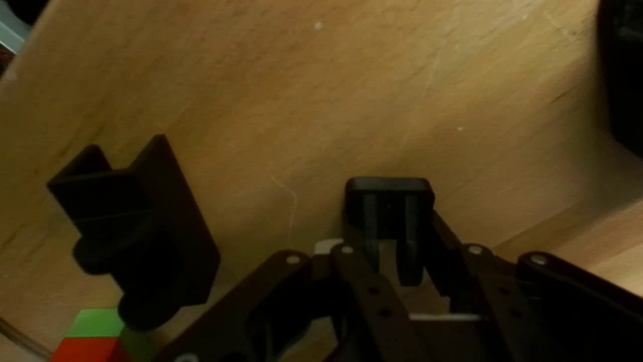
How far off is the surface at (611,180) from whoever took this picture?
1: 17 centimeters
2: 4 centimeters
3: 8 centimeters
1

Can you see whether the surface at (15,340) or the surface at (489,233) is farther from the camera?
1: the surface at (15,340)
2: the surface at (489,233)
1

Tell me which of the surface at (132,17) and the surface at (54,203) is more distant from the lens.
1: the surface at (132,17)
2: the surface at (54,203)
2

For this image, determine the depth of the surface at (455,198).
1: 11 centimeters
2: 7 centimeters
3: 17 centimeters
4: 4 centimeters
3

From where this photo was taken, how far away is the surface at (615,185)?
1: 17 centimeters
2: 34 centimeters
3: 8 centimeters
1

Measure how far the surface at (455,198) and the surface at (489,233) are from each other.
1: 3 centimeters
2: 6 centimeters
1

